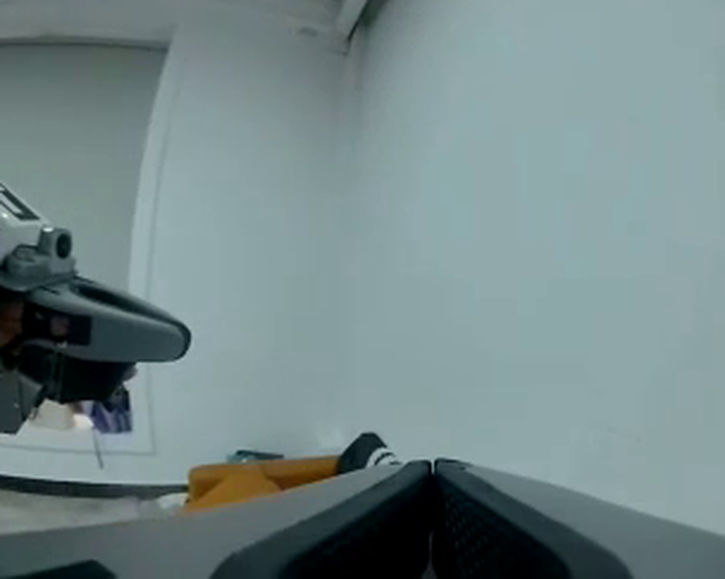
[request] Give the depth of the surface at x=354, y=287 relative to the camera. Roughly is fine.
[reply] 164 centimeters.
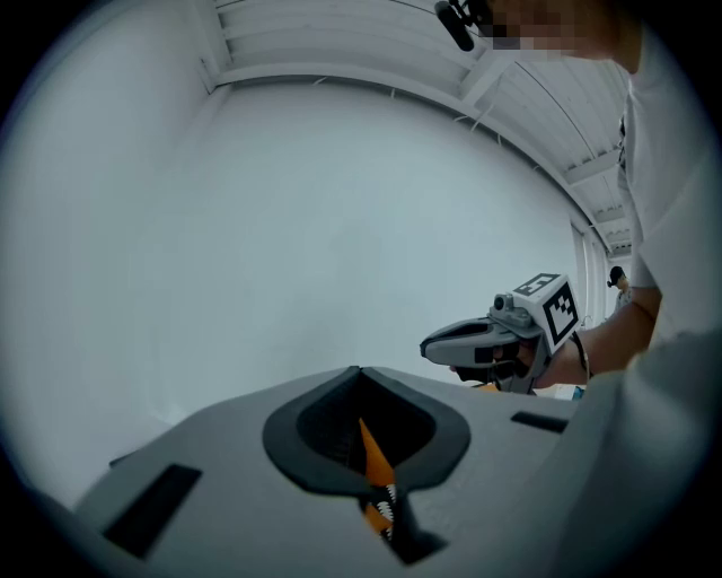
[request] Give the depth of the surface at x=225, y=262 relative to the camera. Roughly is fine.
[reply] 71 centimeters.
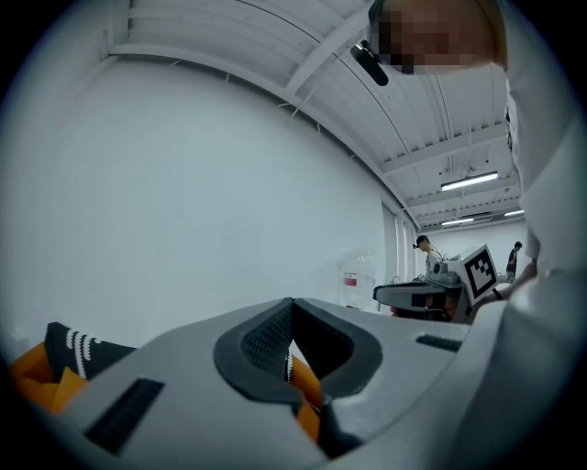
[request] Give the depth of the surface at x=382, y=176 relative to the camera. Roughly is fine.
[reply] 238 centimeters.
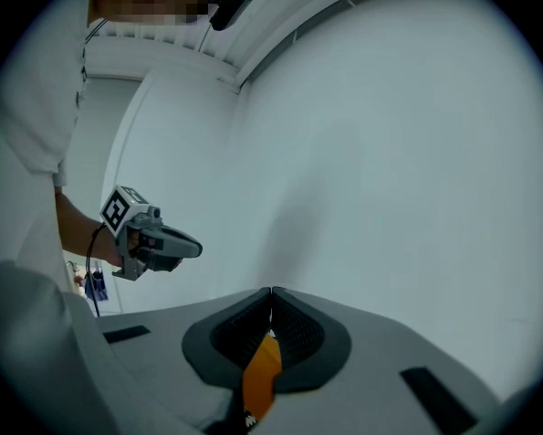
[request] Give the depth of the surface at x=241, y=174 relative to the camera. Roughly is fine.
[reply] 104 centimeters.
